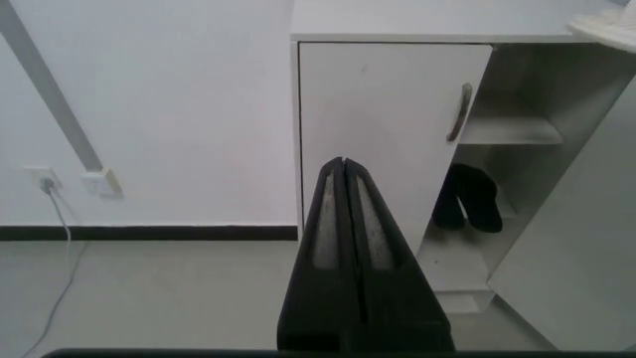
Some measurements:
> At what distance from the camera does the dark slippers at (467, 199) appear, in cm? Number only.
78.4
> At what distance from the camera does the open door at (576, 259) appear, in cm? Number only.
64.5
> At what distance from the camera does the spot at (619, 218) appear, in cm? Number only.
56.1
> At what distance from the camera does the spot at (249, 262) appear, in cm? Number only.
106.8
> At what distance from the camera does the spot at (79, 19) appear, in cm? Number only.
65.2
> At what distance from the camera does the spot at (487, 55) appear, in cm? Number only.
42.4
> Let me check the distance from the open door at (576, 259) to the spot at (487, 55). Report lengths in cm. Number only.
49.4
